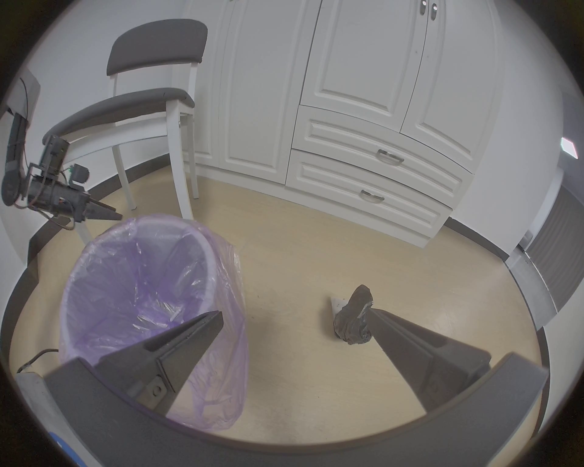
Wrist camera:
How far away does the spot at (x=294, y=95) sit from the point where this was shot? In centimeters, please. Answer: 49.6 cm
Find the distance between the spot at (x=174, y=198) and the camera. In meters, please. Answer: 0.662 m
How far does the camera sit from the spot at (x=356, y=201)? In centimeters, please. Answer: 68.3 cm
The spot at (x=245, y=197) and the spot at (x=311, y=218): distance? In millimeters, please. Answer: 346 mm
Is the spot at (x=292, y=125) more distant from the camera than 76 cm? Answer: Nope
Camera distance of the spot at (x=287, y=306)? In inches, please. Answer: 15.2 in
